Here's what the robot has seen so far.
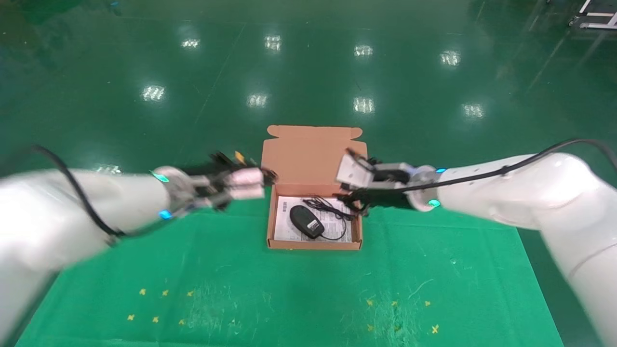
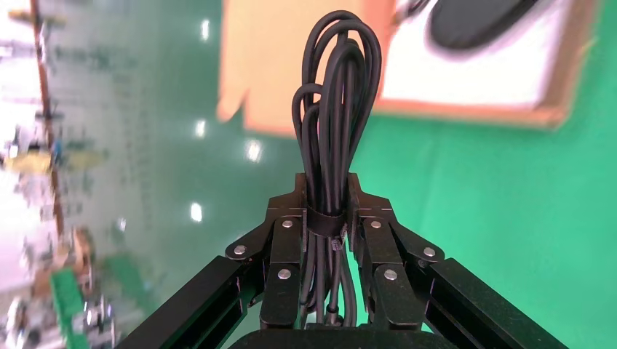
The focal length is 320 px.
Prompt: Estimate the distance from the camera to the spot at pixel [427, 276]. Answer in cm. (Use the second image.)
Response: Close to 10.3 cm.

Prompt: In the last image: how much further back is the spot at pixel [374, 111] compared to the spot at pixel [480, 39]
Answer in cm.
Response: 8.2 cm.

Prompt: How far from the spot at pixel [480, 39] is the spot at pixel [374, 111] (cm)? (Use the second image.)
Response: Around 11.8 cm.

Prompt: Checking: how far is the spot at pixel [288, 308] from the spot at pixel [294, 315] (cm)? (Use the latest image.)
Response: They're about 0.3 cm apart.

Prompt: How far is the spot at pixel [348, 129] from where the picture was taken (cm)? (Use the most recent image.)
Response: About 14.2 cm.

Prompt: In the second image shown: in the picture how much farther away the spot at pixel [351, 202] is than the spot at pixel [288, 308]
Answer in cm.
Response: 5.5 cm.

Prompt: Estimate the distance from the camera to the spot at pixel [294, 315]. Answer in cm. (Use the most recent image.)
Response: The camera is 8.2 cm from the spot at pixel [294, 315].

